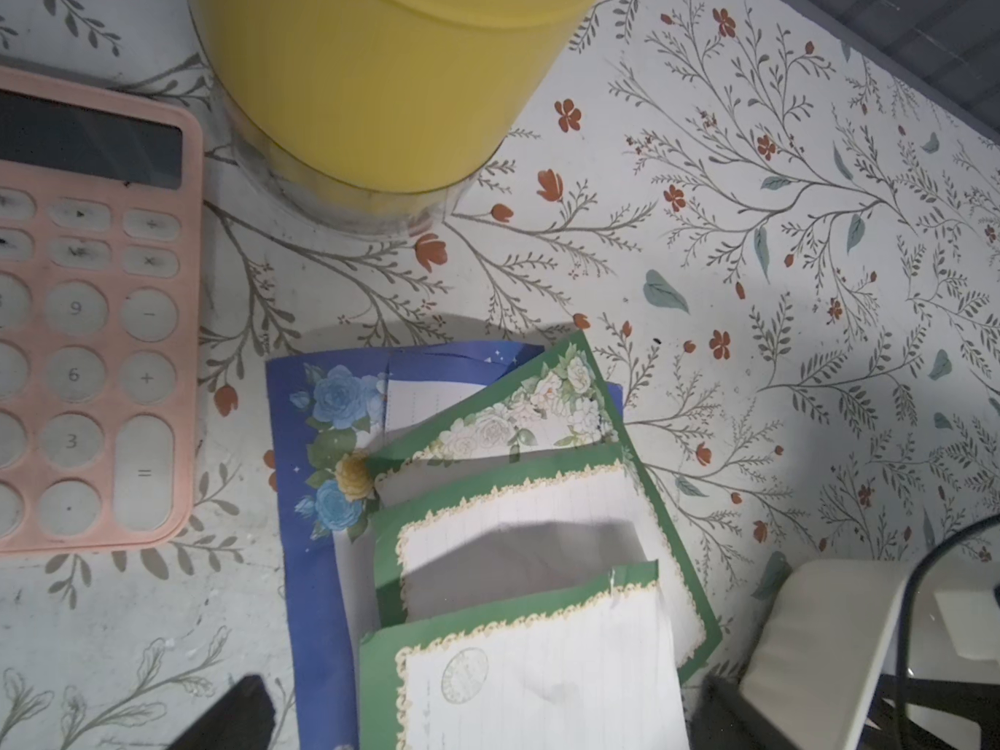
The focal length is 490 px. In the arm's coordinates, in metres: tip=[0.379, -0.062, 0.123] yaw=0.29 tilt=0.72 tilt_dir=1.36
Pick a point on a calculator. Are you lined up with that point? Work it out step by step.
Calculator: at (21, 345)
Where the gripper would land, going straight down: (385, 610)
Error right in the image ≈ -0.111 m
Error up in the image ≈ 0.080 m
Image right, in the arm's axes = (cos(yaw), sin(yaw)) = (cos(0.29), sin(0.29)) = (0.958, 0.286)
Image up, in the arm's axes = (-sin(yaw), cos(yaw)) = (-0.286, 0.958)
Move = error right × image right + error up × image up = -0.111 × (0.958, 0.286) + 0.080 × (-0.286, 0.958) = (-0.129, 0.045) m
Goal = tip + move = (0.379, -0.062) + (-0.129, 0.045) = (0.250, -0.017) m
Length of the move = √((-0.129)² + 0.045²) = 0.137 m
Lined up (within 0.02 m)? 0.137 ≥ 0.02, so no
